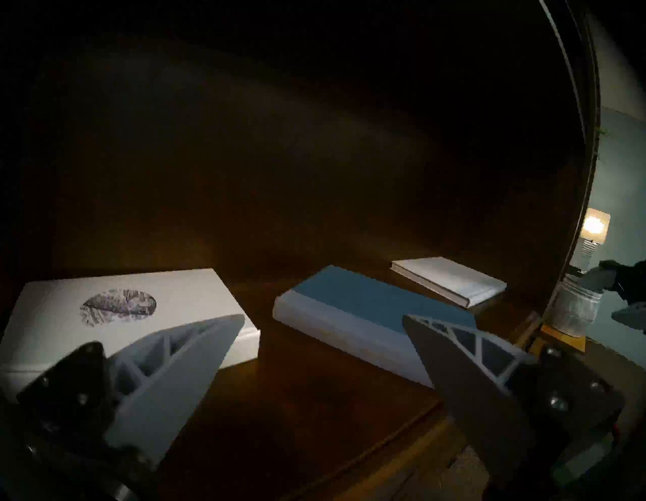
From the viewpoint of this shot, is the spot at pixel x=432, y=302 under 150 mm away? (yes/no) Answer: no
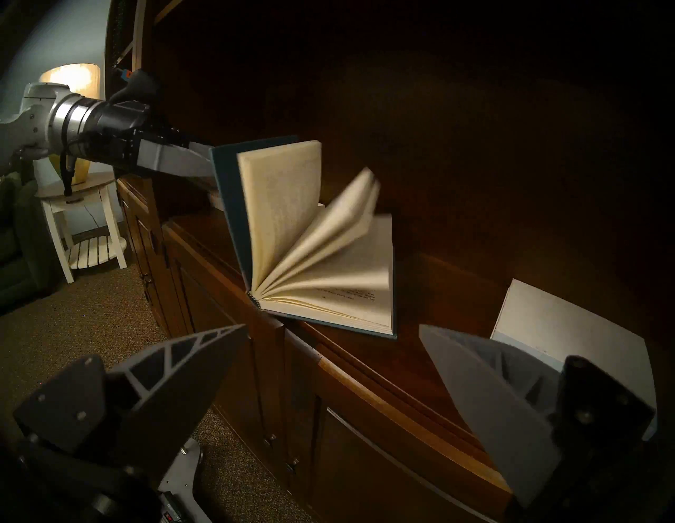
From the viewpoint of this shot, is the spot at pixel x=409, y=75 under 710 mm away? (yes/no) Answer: yes
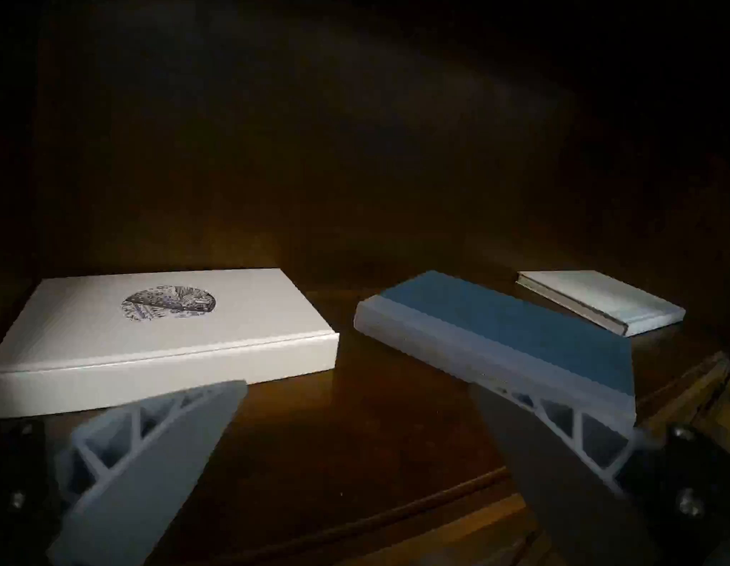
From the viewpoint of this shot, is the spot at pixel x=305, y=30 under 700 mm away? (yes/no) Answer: yes
